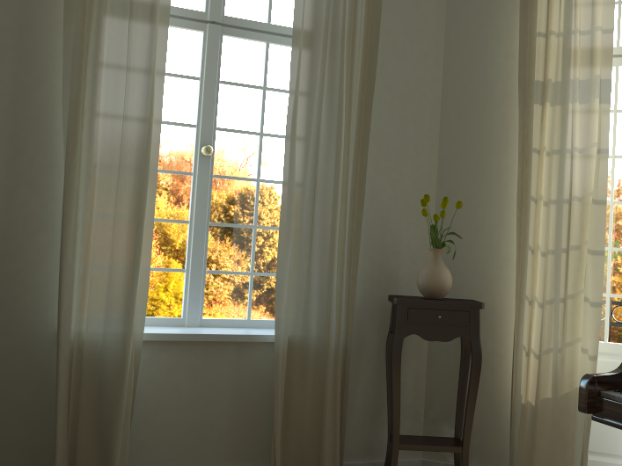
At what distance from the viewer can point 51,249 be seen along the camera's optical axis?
13.6 ft

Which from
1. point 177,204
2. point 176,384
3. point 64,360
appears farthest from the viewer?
point 177,204

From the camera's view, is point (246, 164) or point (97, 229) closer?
point (97, 229)

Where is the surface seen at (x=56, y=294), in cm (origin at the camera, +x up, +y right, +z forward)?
(-32, -132, 415)

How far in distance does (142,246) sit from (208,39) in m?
1.43

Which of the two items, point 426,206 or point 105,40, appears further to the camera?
point 426,206

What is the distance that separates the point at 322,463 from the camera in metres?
4.45

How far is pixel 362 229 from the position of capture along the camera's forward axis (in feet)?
15.6

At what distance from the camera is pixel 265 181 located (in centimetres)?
487

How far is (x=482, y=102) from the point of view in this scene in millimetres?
4844

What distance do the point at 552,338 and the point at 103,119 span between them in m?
2.76

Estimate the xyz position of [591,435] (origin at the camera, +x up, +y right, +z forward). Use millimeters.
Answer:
(-1250, 1731, 4779)

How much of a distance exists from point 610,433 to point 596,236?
128 centimetres

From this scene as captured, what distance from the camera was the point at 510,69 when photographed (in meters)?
4.78

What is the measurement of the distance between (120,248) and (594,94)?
2803 millimetres

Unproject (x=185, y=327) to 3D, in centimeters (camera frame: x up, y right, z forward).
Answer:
(-55, -74, 465)

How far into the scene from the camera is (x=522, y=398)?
14.6 feet

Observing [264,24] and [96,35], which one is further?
[264,24]

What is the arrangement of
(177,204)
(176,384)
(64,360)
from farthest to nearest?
(177,204) → (176,384) → (64,360)

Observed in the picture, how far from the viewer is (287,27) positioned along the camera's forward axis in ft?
16.1

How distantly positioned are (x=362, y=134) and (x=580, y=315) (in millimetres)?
1650

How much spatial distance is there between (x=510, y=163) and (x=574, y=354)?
1.21 meters

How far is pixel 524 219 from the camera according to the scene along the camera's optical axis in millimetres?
4584
